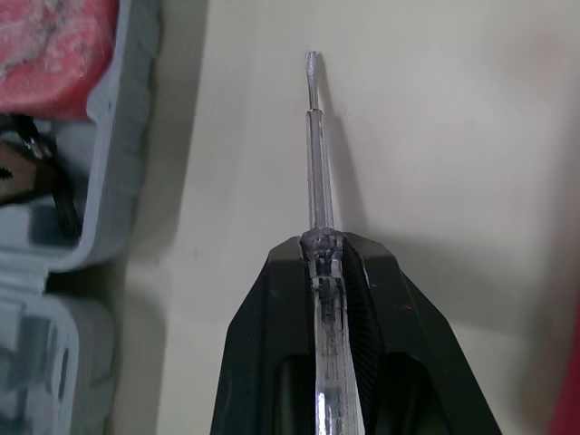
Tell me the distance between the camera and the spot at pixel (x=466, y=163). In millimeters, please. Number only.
95
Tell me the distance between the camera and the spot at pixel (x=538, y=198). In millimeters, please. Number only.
90
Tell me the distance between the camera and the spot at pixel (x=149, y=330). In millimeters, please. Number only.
117
